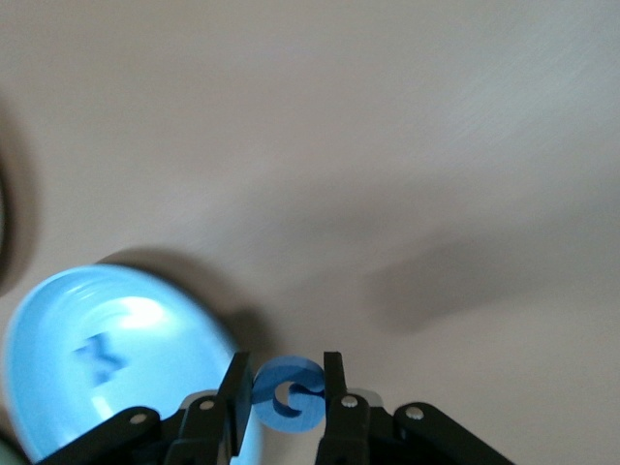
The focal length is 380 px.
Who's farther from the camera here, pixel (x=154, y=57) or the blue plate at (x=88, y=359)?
blue plate at (x=88, y=359)
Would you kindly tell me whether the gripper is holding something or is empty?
The gripper is holding a blue piece between its fingers.
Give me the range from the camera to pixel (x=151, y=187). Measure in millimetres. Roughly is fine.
249
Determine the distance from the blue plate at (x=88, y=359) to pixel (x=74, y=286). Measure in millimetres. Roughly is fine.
62
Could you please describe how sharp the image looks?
The image is rather soft and blurry overall.
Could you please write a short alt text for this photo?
A black gripper holds a curled blue foam-like piece beside a shiny blue dish on a pale surface.
